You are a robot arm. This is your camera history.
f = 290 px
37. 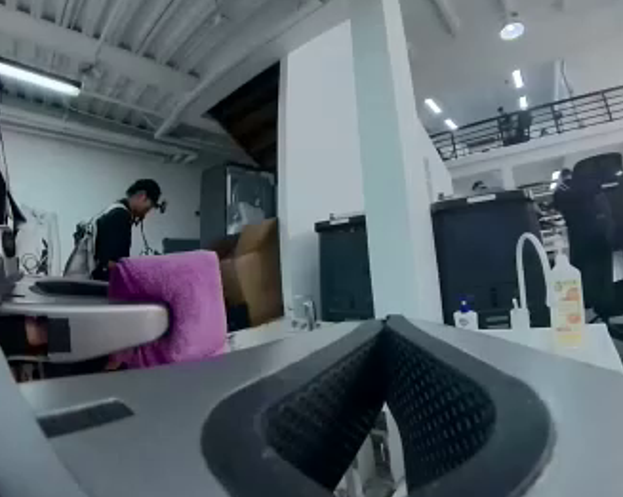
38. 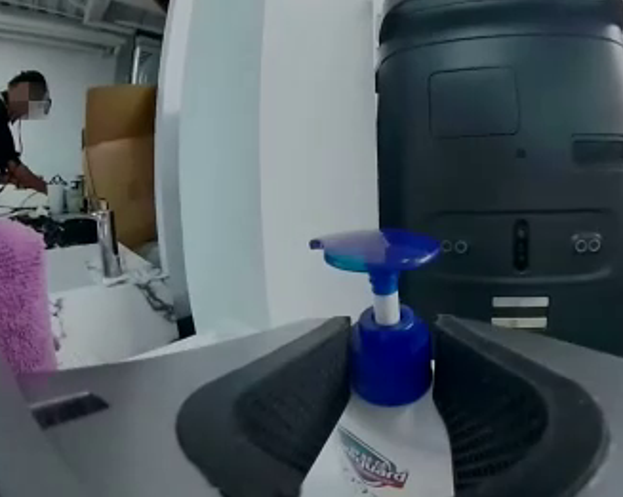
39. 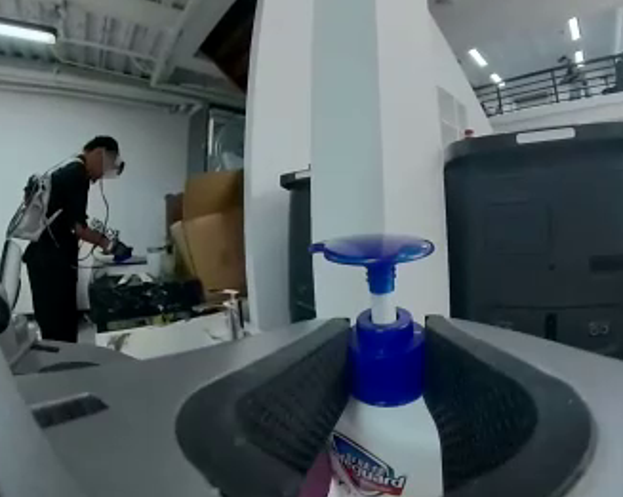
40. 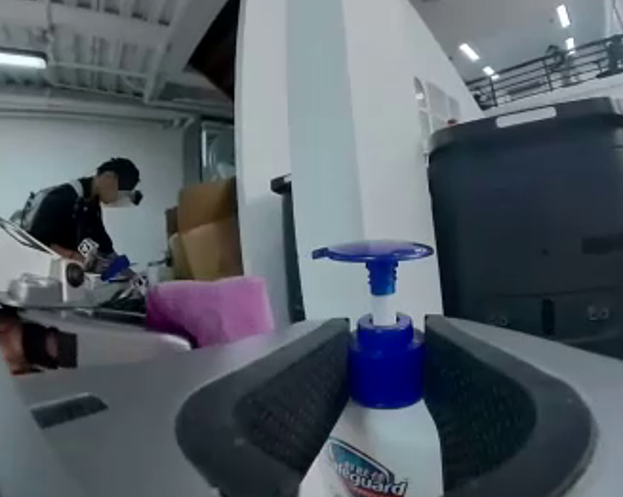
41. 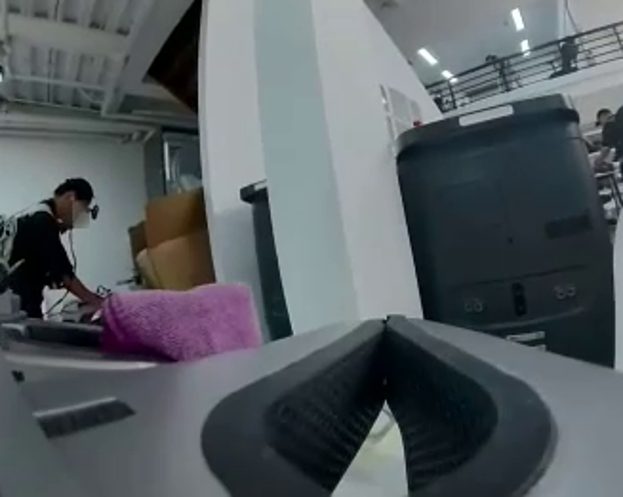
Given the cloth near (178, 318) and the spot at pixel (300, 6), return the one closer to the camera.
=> the cloth near (178, 318)
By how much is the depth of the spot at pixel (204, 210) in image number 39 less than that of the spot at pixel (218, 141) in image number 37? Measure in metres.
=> 2.27 metres
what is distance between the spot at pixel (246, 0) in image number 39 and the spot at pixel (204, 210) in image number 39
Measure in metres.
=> 1.69 metres
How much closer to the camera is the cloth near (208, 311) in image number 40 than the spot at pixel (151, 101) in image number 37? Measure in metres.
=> 2.92 metres
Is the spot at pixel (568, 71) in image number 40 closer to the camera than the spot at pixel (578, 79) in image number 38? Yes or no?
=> no
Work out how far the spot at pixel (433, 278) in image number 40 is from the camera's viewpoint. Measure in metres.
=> 0.63 metres
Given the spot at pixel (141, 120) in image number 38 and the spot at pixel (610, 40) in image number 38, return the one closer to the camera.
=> the spot at pixel (610, 40) in image number 38
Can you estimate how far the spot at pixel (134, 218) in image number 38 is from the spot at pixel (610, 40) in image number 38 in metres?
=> 1.67 metres
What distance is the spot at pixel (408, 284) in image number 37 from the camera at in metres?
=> 1.11 metres
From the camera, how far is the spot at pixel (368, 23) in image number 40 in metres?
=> 0.49 metres
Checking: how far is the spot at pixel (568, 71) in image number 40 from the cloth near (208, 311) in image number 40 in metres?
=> 6.15 metres
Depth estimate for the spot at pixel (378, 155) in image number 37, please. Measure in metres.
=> 1.17 metres
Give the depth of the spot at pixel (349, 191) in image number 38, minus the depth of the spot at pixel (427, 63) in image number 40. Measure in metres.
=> -1.72 metres
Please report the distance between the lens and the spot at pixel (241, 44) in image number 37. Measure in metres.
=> 1.99 metres
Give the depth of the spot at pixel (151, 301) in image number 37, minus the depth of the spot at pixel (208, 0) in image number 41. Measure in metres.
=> -1.10 metres
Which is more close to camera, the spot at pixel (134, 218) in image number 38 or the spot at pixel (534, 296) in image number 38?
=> the spot at pixel (534, 296) in image number 38
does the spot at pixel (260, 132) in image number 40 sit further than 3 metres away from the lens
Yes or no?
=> no
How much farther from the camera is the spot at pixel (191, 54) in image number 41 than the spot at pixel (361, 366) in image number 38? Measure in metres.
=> 2.06 metres
